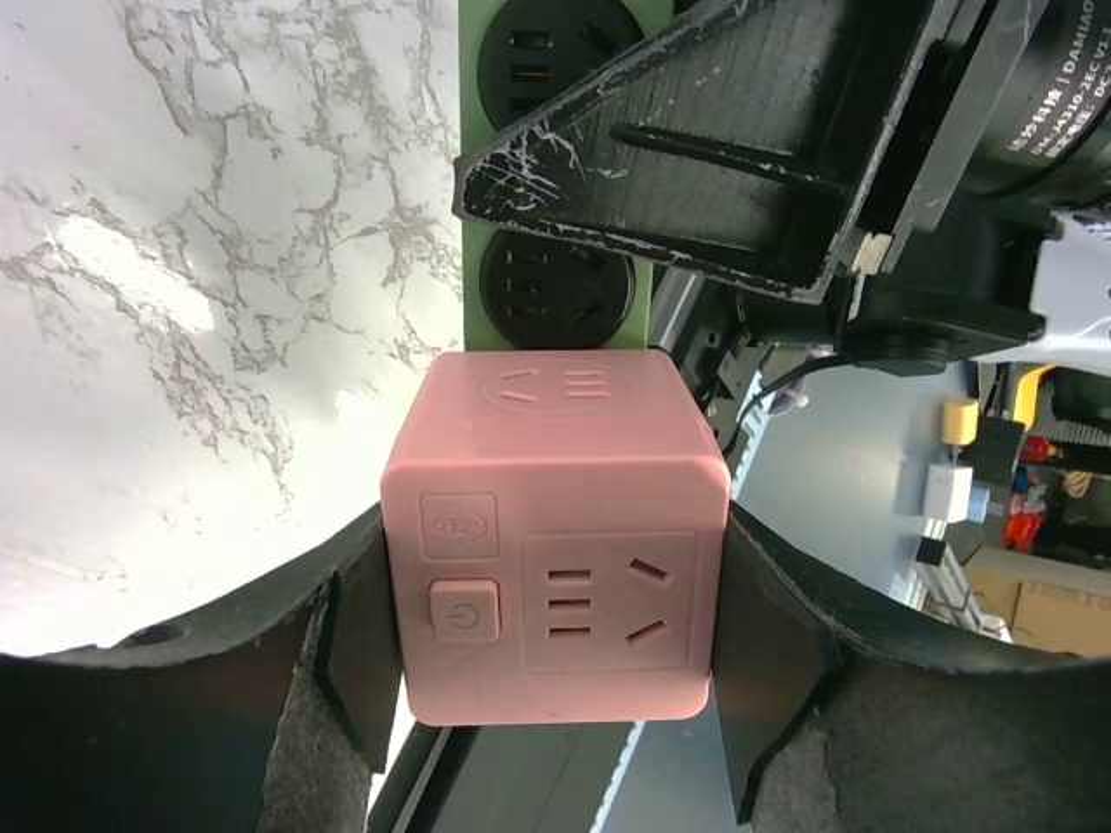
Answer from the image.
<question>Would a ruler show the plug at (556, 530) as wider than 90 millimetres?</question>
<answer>No.</answer>
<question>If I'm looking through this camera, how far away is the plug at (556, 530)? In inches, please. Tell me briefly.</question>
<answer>The plug at (556, 530) sits 4.5 inches from the camera.</answer>
